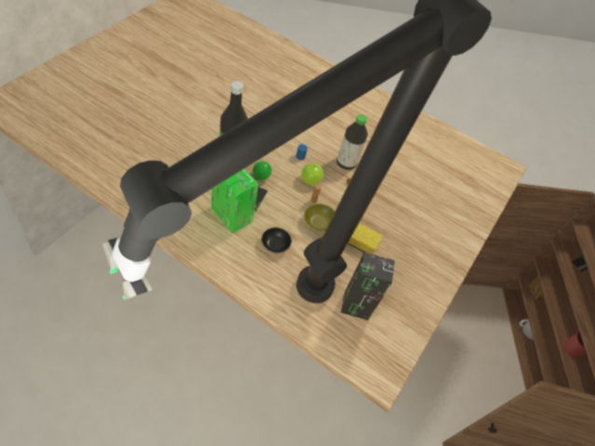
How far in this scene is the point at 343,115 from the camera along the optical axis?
173.9 centimetres

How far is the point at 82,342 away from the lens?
199.8 cm

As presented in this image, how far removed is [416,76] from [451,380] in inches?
66.06

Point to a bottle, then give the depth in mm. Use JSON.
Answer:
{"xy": [352, 143], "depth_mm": 1504}

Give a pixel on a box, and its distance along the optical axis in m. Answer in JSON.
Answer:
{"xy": [367, 285], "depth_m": 1.176}

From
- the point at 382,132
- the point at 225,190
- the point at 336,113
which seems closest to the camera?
the point at 382,132

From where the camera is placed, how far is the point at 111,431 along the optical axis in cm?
182.8

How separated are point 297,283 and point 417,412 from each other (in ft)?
3.528

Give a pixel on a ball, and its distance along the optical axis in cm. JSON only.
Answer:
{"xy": [262, 170], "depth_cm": 147.3}

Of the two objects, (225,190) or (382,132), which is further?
(225,190)

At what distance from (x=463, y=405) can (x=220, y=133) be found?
4.900ft

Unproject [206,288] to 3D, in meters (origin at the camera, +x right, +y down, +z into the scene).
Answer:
(-0.394, 0.284, 2.224)

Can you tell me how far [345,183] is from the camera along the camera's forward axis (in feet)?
5.120

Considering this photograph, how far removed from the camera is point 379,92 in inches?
72.47

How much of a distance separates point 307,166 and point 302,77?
47.7 cm

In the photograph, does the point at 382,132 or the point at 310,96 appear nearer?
the point at 310,96

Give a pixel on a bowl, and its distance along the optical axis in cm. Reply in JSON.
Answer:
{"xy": [318, 216], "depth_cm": 146.4}

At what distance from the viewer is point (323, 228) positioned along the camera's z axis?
144.4cm

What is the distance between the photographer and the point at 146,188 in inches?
26.39

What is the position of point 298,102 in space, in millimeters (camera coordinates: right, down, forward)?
(2, -164, 700)

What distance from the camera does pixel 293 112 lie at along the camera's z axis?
69.9cm
